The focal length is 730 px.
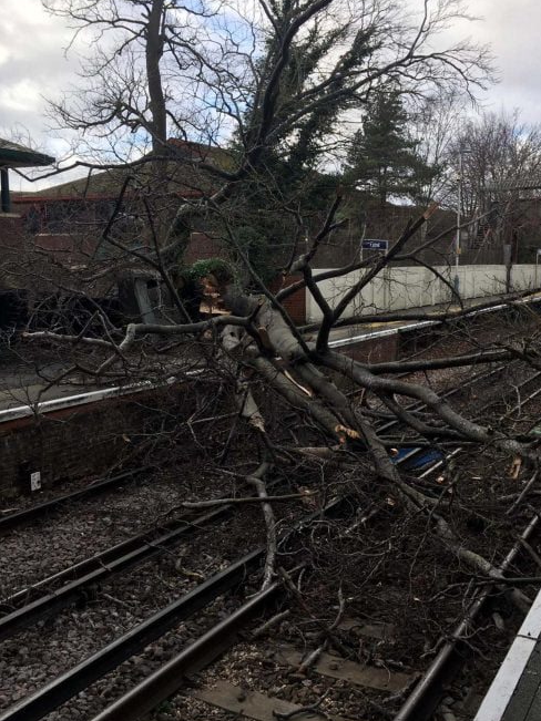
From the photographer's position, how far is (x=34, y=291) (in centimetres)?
1678

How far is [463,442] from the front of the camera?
7.63m

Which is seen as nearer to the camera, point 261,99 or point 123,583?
point 123,583

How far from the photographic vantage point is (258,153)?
15565mm

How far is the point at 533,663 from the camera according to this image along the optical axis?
12.8ft

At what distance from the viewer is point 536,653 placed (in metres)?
3.99

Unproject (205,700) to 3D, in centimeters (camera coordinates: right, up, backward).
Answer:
(-45, -234, -497)

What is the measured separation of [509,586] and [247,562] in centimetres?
243

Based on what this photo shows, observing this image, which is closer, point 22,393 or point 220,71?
point 22,393

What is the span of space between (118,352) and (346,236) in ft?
66.1

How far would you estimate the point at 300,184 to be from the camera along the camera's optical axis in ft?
70.8

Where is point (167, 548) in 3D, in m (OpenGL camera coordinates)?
(-1.08, -1.99, -7.66)

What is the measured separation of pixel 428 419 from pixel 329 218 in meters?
3.31

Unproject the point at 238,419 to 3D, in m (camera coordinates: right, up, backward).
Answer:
(-0.41, -0.76, -9.37)

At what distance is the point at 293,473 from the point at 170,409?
114 inches

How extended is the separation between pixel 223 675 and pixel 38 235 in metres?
17.9

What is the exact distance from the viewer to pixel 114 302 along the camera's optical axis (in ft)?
70.0

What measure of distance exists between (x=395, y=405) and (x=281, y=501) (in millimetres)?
1694

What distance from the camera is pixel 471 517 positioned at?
7.11 meters

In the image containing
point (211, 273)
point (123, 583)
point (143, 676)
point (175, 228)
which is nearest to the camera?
point (143, 676)

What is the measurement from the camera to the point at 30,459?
984 cm

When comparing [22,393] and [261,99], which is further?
[261,99]

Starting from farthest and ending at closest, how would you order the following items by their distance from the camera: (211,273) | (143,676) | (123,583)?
(211,273) > (123,583) > (143,676)
